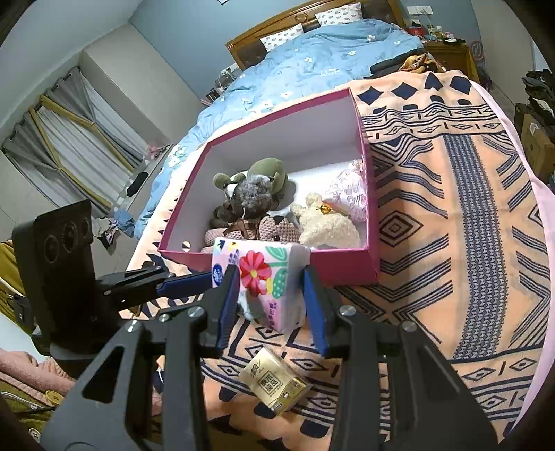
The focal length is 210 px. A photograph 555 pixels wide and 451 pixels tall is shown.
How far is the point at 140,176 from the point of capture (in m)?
2.163

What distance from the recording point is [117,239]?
1792mm

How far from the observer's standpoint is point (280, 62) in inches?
51.99

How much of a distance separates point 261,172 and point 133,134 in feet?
9.223

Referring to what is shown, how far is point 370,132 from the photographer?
0.325m

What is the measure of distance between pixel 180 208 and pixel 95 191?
96.80 inches

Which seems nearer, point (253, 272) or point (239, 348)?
point (253, 272)

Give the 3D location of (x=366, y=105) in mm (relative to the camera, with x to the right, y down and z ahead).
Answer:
(202, -235, 368)

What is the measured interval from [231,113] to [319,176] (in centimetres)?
99.1

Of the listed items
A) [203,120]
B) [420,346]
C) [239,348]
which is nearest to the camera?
[420,346]

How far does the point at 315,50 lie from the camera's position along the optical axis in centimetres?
107.6

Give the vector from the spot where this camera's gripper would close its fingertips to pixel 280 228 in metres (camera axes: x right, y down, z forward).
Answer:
(0.012, -0.025, 0.124)

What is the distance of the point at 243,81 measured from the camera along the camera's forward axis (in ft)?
4.929

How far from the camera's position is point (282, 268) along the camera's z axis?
0.368ft

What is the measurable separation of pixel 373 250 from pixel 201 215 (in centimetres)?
30.4

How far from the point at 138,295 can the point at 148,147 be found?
9.457 feet

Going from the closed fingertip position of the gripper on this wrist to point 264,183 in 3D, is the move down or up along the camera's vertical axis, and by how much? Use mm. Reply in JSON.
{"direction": "up", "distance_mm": 82}

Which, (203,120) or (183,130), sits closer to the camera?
(203,120)

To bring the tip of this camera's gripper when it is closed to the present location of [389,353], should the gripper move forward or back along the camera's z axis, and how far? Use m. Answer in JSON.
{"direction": "back", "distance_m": 0.070}

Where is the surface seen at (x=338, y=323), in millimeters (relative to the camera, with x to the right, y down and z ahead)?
(27, 42, 73)

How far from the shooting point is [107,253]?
1.694m

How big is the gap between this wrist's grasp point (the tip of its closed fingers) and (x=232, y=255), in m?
0.029

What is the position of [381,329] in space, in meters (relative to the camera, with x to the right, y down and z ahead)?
(0.044, 0.043, 0.066)

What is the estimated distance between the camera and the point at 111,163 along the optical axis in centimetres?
204.4

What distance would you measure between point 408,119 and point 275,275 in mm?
364

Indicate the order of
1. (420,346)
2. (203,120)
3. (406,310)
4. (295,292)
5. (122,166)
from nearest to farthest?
(420,346) → (295,292) → (406,310) → (203,120) → (122,166)

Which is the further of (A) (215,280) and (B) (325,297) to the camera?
(A) (215,280)
